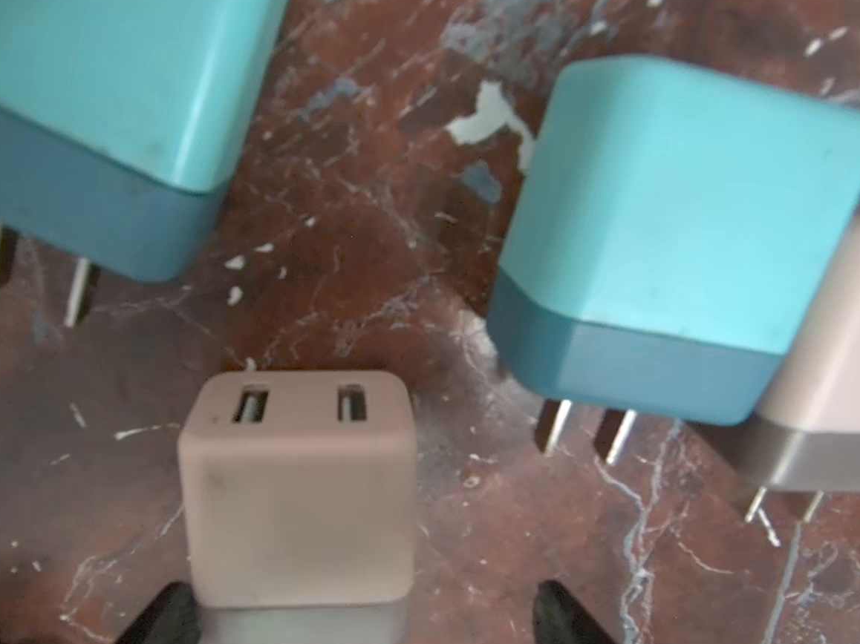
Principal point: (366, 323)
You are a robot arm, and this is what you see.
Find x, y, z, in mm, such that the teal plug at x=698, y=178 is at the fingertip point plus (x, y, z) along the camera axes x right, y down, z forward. (44, -69, -28)
